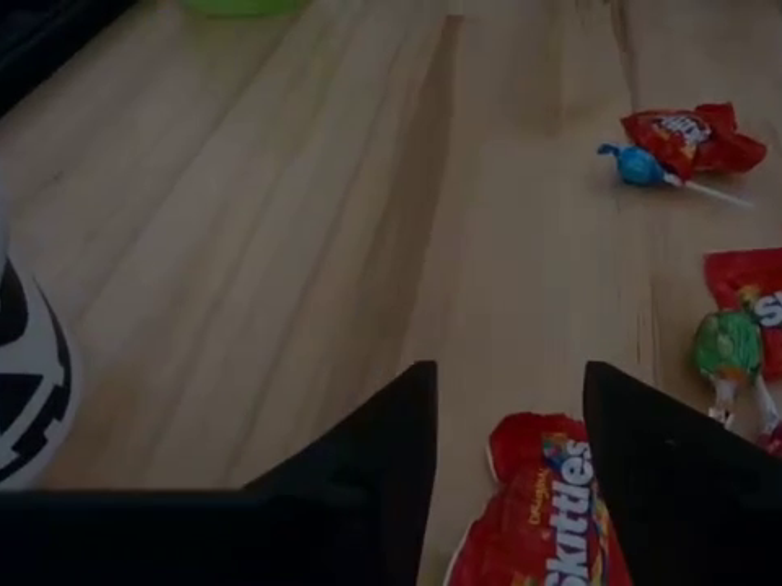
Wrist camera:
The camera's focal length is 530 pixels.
alignment offset from the tool axis to the blue lollipop at (637, 166):
right 3.2 in, up 1.0 in
planar fingertip move to the red packet at (540, 505):
right 0.5 in, down 2.7 in
tool tip to the red packet at (540, 505) along axis:
1.8 in
